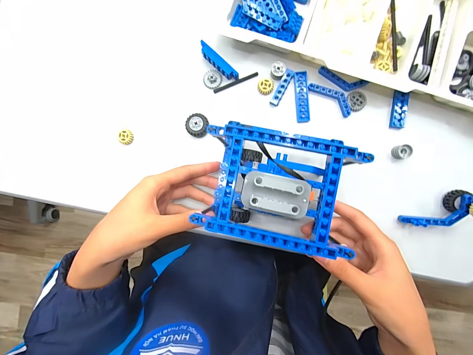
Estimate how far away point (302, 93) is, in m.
0.29
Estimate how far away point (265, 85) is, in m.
0.29
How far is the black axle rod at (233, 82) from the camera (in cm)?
30.3
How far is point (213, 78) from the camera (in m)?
0.30
